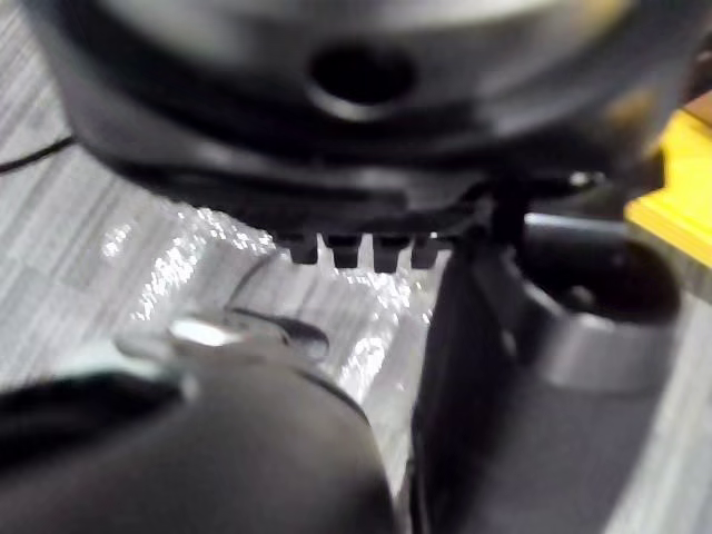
Between the spot at (x=10, y=402) and the spot at (x=447, y=67), the greater distance from the camera belongs to the spot at (x=10, y=402).
The camera sees the spot at (x=332, y=426) at a depth of 0.14 m.
Going straight from the spot at (x=23, y=116) to the spot at (x=332, y=426) covers 0.80 m.
The straight-line distance between the spot at (x=293, y=411) and the spot at (x=10, y=402) is 0.08 m.
